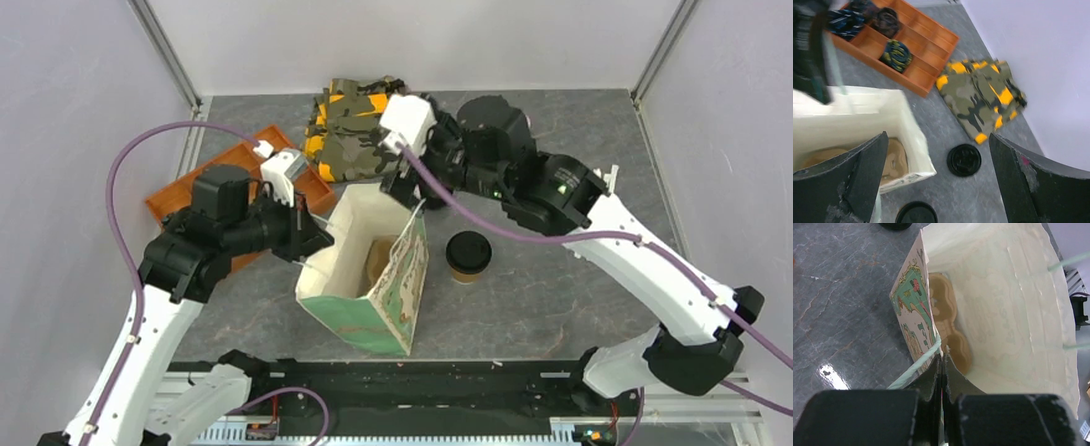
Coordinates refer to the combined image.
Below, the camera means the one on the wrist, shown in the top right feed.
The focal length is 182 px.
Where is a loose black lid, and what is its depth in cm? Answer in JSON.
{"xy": [963, 159], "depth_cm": 51.2}
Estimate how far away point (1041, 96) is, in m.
0.62
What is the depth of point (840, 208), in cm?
8.0
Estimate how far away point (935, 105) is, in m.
0.58
